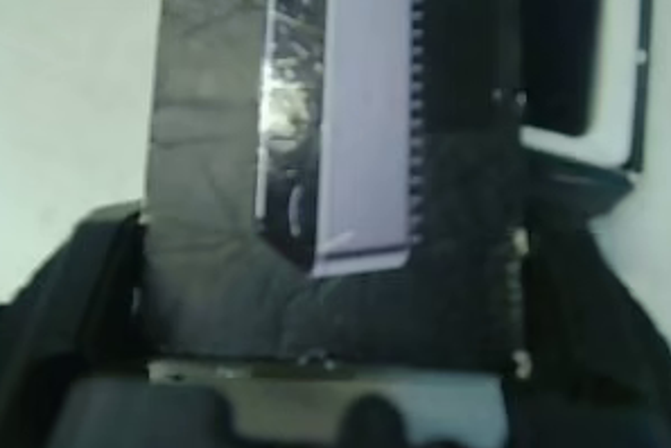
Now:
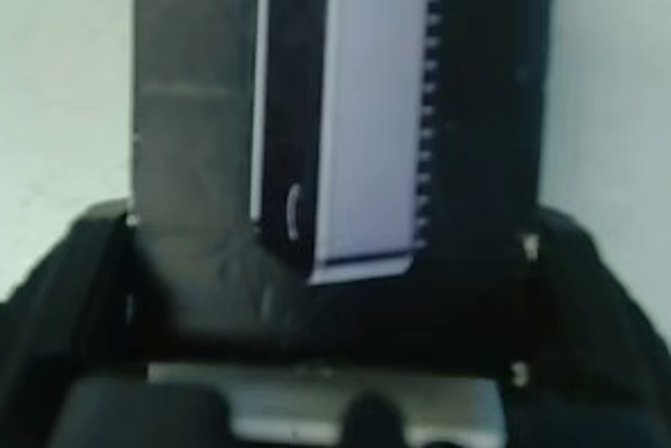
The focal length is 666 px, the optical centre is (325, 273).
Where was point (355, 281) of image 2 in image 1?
moved
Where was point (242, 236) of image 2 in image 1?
moved
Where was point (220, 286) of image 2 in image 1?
moved
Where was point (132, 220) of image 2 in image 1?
on the gripper
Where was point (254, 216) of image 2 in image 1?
moved
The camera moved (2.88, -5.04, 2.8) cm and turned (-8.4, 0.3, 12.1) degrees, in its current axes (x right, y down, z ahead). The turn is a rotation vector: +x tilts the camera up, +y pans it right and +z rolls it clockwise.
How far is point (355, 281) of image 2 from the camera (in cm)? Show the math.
In image 1: it moved, so can't triangulate
Depth: about 8.9 cm
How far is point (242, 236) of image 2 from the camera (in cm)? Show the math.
In image 1: it moved, so can't triangulate
Depth: about 9.0 cm
